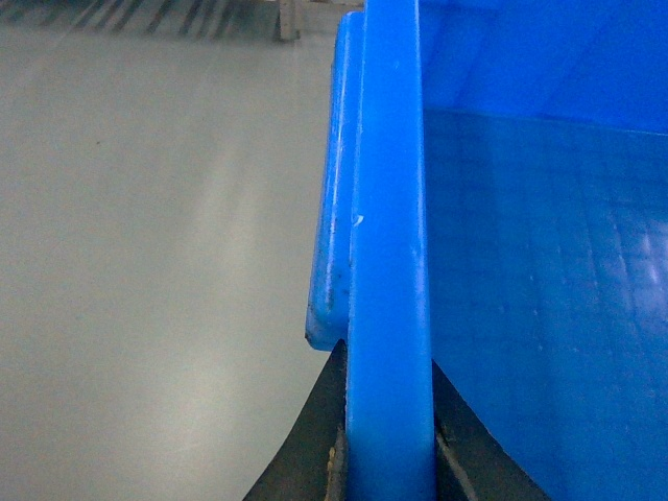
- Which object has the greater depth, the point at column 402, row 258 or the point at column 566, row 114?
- the point at column 566, row 114
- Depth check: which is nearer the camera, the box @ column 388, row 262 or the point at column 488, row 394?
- the box @ column 388, row 262
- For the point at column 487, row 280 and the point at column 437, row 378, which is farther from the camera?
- the point at column 487, row 280
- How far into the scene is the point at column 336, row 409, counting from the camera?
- 0.075 m
